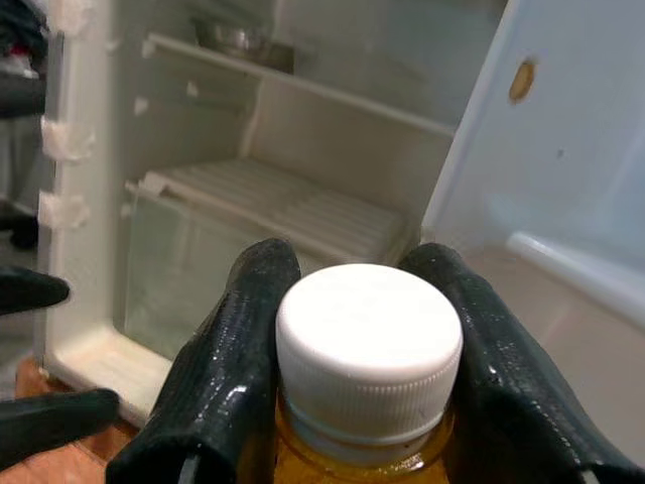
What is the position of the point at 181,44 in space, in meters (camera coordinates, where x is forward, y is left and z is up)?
(0.452, 0.155, 0.212)

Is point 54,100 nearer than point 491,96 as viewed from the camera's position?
No

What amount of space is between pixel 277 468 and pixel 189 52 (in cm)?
47.4

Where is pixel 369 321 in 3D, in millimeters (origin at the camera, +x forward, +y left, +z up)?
(62, -7, -13)

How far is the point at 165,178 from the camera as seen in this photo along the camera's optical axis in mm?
487

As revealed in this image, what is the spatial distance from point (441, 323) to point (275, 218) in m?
0.418

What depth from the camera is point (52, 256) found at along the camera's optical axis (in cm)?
45.0

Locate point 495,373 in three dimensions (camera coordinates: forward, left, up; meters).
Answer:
(0.057, -0.024, -0.019)

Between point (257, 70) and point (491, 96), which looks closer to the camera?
point (491, 96)

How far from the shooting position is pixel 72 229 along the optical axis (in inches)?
17.57

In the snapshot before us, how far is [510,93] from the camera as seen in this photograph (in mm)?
193

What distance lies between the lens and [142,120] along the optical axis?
18.40 inches

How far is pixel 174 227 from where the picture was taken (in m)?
0.498

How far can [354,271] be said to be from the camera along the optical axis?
7.3 cm

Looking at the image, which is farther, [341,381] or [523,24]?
[523,24]

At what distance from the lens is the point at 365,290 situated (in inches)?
2.68

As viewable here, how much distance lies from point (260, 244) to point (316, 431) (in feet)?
0.142

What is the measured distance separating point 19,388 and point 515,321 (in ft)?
2.146

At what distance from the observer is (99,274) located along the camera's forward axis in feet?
1.640

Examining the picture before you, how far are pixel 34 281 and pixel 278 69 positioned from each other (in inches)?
12.83

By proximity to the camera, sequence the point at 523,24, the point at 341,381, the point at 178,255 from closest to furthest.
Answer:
the point at 341,381
the point at 523,24
the point at 178,255

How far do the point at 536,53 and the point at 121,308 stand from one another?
1.807 feet

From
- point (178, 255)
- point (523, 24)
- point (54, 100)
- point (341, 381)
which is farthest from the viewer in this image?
point (178, 255)
